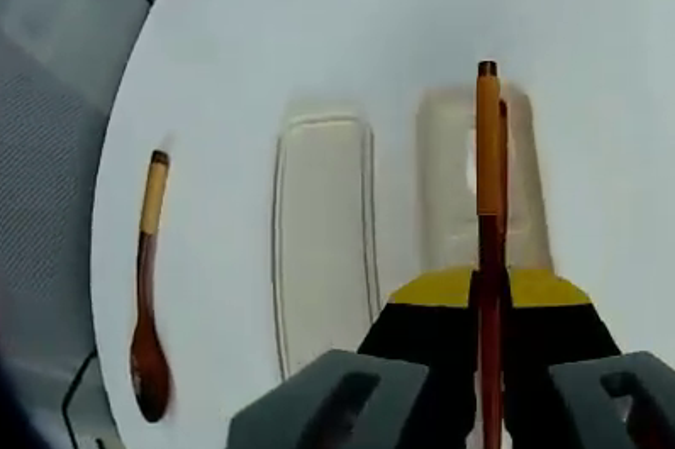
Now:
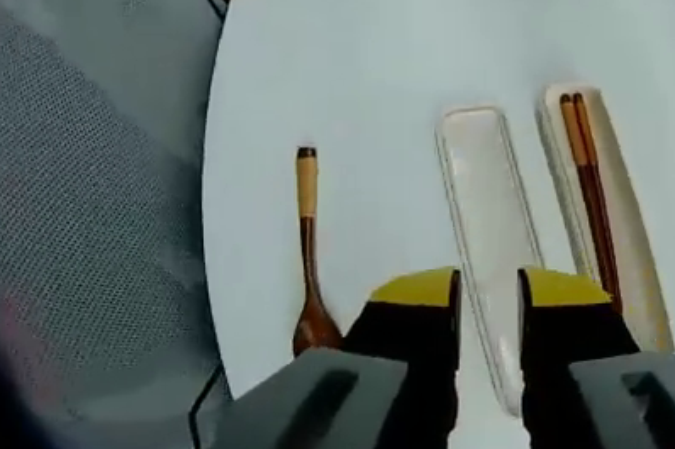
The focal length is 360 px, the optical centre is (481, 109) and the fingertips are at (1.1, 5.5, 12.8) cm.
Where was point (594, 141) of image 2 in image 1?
[509, 166]
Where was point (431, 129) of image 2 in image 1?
[276, 138]
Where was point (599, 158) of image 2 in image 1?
[511, 186]
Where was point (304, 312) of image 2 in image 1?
[135, 338]
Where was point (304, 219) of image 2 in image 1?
[144, 235]
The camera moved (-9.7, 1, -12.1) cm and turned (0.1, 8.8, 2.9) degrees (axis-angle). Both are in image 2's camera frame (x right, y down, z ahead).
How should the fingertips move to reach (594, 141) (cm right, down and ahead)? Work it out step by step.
Same point in image 1: (509, 166)
Lens distortion: small
With the camera's turn undone = (509, 166) rotated by (-0.1, -8.8, -2.9) degrees = (456, 167)
Shift in x = 456 - 594 = -138 px
Pixels from centre = 456 - 481 = -25 px
Depth = (focal length × move right - pixels from centre × move ahead) / shift = (360 × (-9.7) - (-25) × (-12.1)) / (-138) = (-3492 - 302.5) / (-138) = -3794.5 / (-138) = 27.5 cm
Right of the camera ≈ 8.9 cm
Down from the camera ≈ 2.6 cm
From the fingertips = (right, down, depth) - fingertips = (8.9, 2.6, 27.5) - (1.1, 5.5, 12.8) = (7.8, -2.9, 14.7) cm
Is that point where the fingertips would close? no
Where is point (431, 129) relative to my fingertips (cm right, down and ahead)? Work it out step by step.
Same point in image 1: (276, 138)
Lens distortion: too large to triangulate
Estimated depth ≈ 27.6 cm
Right of the camera = (x - centre x) × depth / focal length = (431 - 481) × 27.6 / 360 = -3.8 cm
Down from the camera = (y - centre y) × depth / focal length = (129 - 109) × 27.6 / 360 = 1.5 cm
From the fingertips = (right, down, depth) - fingertips = (-3.8, 1.5, 27.6) - (1.1, 5.5, 12.8) = (-4.9, -4.0, 14.8) cm
Is that point where the fingertips would close? no
